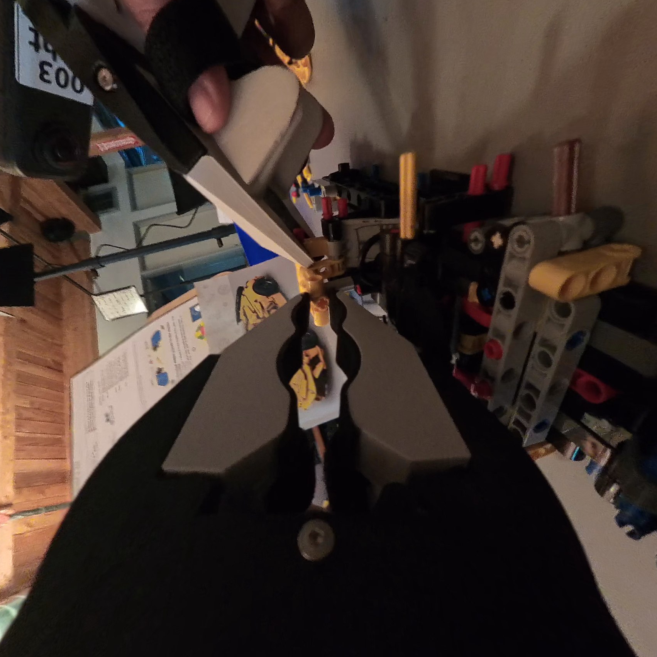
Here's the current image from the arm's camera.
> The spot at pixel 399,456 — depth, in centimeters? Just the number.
6.6
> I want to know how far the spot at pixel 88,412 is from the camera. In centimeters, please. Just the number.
59.6
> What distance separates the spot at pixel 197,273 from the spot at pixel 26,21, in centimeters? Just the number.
497.7
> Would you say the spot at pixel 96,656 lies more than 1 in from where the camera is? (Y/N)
Y
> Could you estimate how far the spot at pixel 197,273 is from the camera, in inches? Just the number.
184.6
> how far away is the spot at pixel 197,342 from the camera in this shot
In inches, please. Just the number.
20.7
